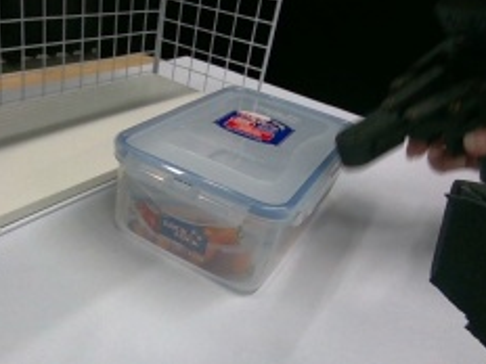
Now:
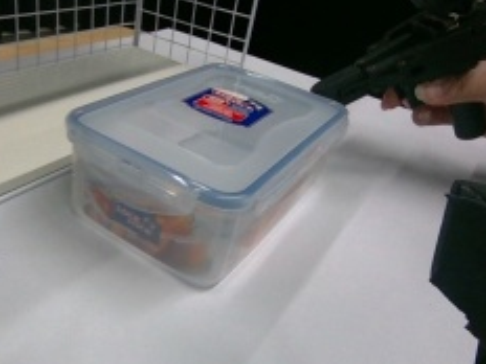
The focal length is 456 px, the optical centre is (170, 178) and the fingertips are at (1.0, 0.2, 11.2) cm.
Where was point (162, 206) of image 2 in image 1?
[212, 218]
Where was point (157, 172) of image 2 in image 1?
[209, 188]
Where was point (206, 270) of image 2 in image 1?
[249, 277]
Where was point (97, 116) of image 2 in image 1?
[142, 137]
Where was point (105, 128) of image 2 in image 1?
[152, 149]
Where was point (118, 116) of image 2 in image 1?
[160, 137]
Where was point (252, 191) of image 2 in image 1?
[294, 203]
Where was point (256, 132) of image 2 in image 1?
[285, 150]
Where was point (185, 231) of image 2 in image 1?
[232, 241]
